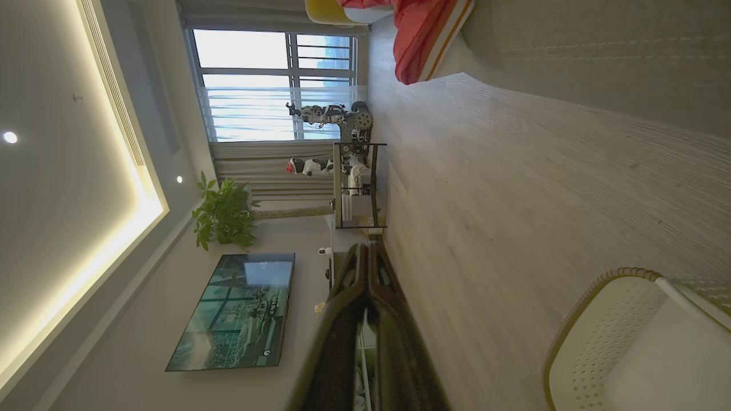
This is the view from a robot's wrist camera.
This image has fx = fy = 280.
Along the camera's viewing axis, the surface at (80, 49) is 2.36 meters out.
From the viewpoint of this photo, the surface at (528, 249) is 0.71 meters away.
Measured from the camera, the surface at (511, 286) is 0.79 meters away.
